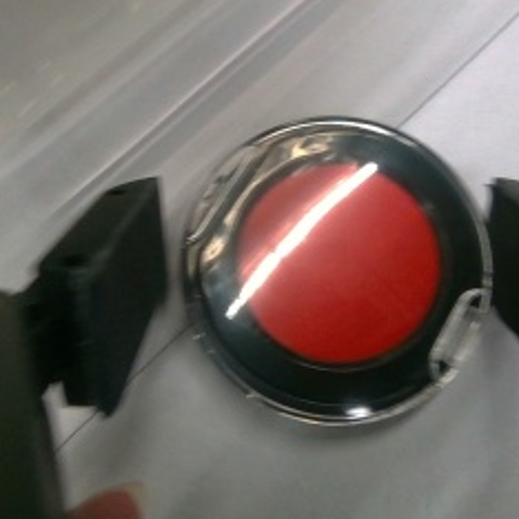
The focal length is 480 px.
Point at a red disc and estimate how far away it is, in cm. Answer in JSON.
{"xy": [340, 249], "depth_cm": 9.7}
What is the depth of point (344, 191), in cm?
9.9
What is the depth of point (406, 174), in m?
0.100
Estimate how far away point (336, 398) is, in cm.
9.1
